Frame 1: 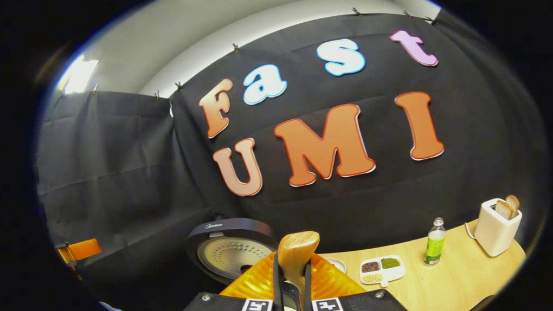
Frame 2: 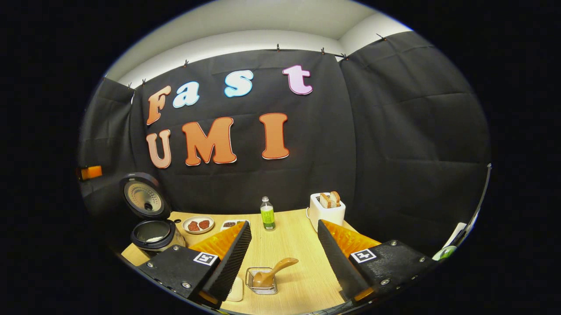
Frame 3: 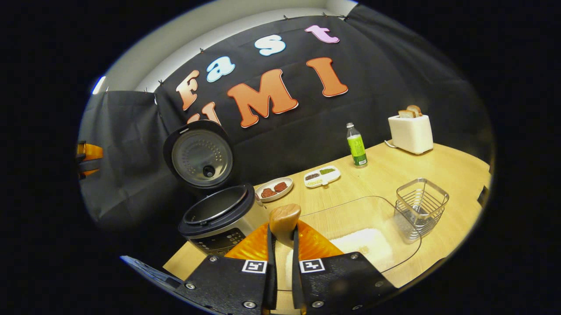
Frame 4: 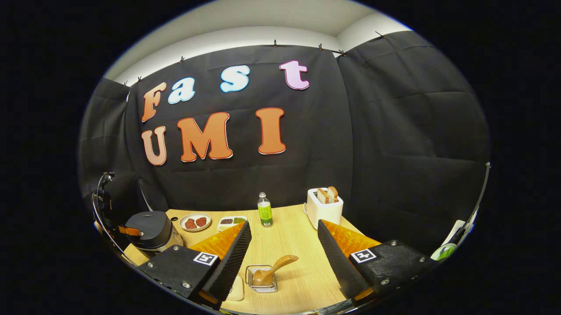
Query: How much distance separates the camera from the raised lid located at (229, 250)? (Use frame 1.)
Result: about 12.1 inches
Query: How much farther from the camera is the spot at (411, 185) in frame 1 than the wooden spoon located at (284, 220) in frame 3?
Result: 16.4 inches
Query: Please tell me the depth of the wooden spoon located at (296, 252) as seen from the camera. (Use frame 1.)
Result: about 4.0 inches
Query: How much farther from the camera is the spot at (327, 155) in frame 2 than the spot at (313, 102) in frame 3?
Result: 6.7 inches
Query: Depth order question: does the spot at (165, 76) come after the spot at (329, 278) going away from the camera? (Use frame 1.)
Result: yes
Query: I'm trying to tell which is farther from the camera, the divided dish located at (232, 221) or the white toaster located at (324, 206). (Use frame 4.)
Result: the divided dish
